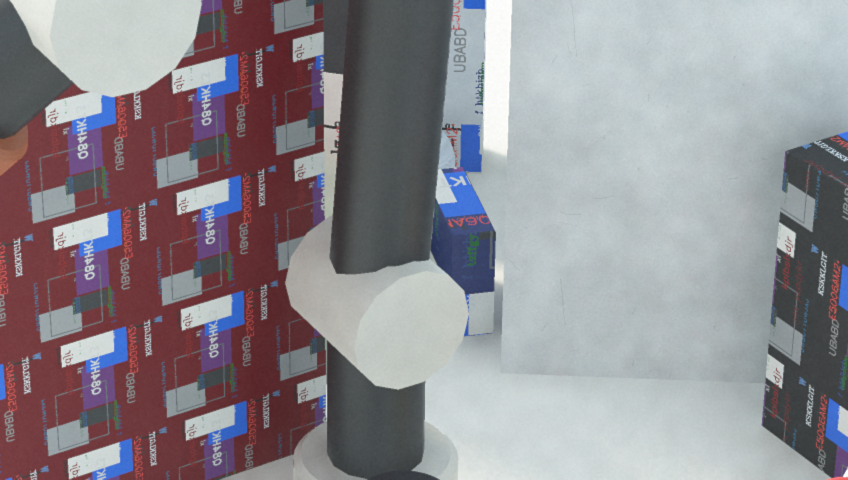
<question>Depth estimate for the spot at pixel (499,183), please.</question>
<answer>1.80 m</answer>
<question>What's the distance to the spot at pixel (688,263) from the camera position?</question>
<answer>1.56 m</answer>
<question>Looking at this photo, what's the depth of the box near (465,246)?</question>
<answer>1.60 m</answer>
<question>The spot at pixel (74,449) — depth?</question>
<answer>1.44 m</answer>
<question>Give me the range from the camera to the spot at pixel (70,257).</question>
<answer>1.38 m</answer>
